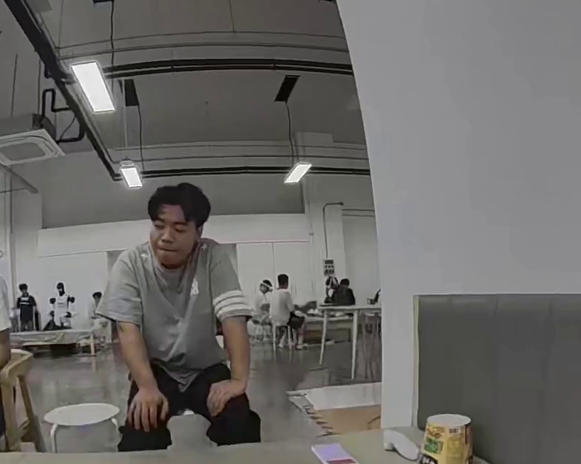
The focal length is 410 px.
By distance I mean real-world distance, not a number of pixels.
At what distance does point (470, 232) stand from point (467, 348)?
0.333 m

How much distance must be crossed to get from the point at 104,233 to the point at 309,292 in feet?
14.103

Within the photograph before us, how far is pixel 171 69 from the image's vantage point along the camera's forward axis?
4709mm

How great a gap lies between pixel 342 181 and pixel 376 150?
7.706 metres

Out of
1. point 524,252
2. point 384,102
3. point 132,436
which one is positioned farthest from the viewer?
point 384,102

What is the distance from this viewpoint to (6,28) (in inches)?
189.22

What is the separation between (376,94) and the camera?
163.3 centimetres

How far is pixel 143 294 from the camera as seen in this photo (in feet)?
4.429

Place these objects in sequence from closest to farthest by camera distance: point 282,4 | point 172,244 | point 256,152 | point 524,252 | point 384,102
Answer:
point 524,252, point 172,244, point 384,102, point 282,4, point 256,152

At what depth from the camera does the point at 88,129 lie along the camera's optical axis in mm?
5544

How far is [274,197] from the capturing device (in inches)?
348.01

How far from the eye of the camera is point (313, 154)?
30.554 feet

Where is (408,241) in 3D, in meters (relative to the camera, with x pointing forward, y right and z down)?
(1.455, 0.417, 0.020)

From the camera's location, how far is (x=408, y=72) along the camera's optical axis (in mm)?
1391

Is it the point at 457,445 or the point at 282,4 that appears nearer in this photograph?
the point at 457,445

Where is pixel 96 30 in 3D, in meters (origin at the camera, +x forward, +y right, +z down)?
(5.453, -2.624, -3.213)

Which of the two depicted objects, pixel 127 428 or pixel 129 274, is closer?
pixel 127 428

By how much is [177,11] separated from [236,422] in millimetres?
5973

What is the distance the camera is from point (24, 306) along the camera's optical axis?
6.942 m

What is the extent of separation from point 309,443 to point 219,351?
1.811 ft

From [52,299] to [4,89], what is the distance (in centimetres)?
420.6

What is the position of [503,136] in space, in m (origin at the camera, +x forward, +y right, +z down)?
(0.970, 0.534, -0.261)
